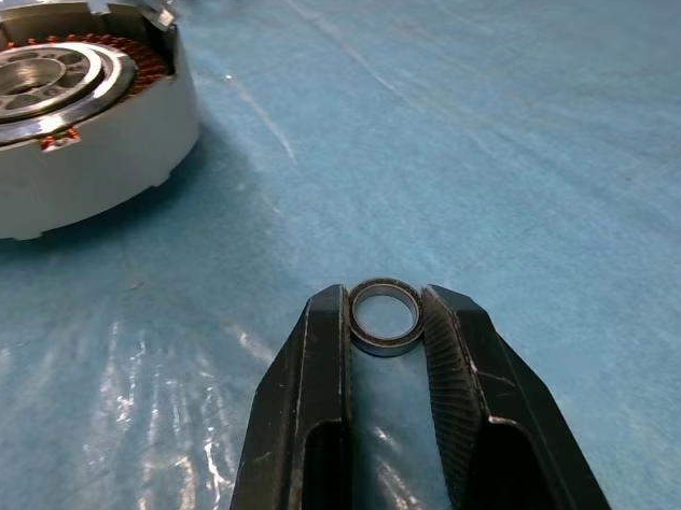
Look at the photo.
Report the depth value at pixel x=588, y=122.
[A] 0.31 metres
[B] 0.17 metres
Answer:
B
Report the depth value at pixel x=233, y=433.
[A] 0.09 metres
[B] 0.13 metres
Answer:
A
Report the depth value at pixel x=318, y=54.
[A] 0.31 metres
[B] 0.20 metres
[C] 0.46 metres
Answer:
B
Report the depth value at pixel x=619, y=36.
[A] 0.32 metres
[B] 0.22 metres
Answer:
B
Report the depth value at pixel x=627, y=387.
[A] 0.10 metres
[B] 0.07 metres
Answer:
A
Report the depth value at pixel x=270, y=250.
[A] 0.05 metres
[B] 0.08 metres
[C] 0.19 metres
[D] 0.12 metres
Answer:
D
